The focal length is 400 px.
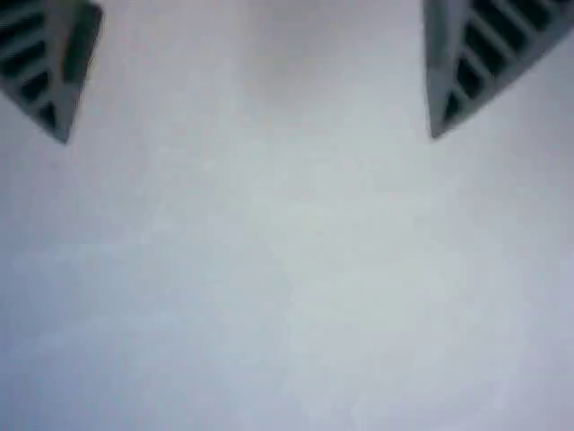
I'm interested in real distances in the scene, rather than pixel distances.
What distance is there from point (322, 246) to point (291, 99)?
0.329 ft

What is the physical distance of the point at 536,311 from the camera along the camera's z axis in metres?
0.17

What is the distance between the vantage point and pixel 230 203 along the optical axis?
0.22 m

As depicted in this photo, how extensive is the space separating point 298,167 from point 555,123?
13.4cm

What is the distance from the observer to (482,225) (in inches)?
7.43

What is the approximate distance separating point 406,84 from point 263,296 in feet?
0.48

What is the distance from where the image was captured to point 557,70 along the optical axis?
0.22 m

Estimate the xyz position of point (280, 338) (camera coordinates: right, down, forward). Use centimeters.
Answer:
(-0.3, 5.4, 17.7)

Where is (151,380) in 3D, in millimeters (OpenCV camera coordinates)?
(-59, 72, 178)

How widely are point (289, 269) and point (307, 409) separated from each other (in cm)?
6.1

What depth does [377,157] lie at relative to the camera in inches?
8.55

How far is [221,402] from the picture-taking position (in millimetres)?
168

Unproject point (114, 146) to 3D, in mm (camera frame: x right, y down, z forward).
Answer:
(-107, -43, 253)

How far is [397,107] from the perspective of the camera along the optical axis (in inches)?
9.09

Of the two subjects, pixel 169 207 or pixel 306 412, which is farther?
pixel 169 207

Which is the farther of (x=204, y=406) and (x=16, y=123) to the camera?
(x=16, y=123)

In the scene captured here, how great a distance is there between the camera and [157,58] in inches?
10.56

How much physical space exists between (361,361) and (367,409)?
18mm

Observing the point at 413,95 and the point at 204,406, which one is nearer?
the point at 204,406

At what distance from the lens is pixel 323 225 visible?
202 mm

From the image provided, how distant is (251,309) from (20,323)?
0.12m
